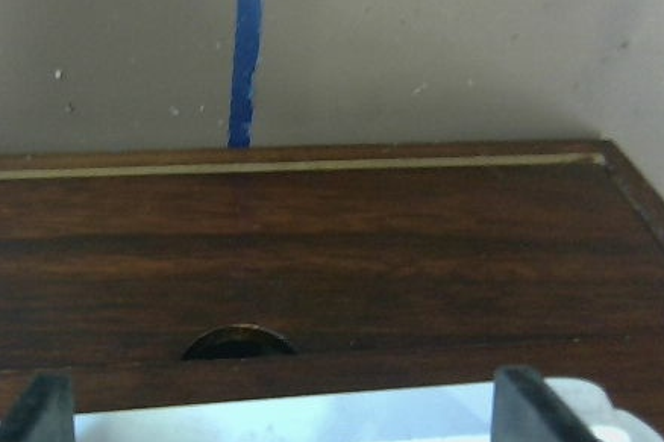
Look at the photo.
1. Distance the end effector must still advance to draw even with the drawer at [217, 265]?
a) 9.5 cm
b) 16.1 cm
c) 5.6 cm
a
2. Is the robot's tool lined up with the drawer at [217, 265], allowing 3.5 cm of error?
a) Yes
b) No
a
